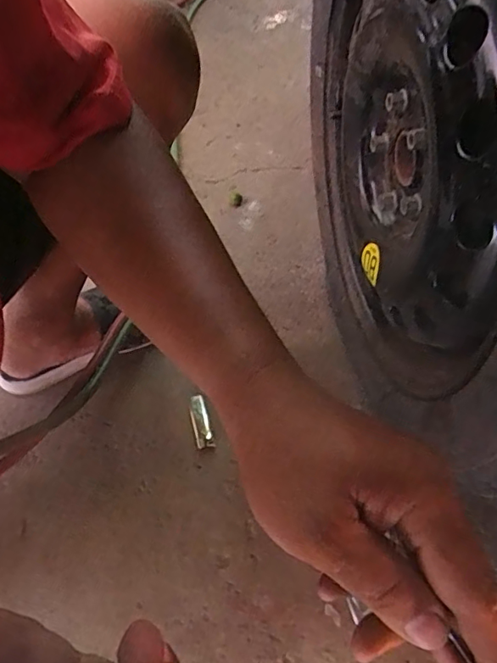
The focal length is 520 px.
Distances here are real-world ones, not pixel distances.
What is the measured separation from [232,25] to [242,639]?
4.255 feet

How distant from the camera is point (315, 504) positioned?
0.698 feet

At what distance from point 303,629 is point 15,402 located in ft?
1.599

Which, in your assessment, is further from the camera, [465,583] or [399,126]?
[399,126]

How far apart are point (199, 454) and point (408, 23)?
21.27 inches

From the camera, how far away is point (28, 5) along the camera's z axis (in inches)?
9.37

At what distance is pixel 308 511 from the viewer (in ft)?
0.697

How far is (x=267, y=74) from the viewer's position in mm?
1166

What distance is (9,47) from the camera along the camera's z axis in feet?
0.804

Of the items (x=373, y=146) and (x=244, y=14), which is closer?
(x=373, y=146)

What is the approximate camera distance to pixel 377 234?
0.616 metres

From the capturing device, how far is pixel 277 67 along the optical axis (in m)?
1.154

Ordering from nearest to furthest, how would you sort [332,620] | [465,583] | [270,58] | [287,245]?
1. [465,583]
2. [332,620]
3. [287,245]
4. [270,58]

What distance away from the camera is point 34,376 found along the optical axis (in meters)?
0.739

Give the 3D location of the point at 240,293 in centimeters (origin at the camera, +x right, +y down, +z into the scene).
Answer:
(-0.5, -2.1, 29.1)

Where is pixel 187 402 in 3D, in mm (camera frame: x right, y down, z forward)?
(-88, 101, 740)

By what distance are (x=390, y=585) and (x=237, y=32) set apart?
1.332 meters

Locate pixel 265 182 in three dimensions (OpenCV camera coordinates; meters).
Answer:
(0.031, -0.278, 0.969)

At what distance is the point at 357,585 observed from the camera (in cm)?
21.1

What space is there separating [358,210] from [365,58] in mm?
175

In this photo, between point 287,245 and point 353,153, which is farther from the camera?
point 287,245

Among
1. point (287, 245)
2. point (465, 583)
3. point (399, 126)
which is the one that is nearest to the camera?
point (465, 583)

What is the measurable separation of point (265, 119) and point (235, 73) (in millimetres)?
232
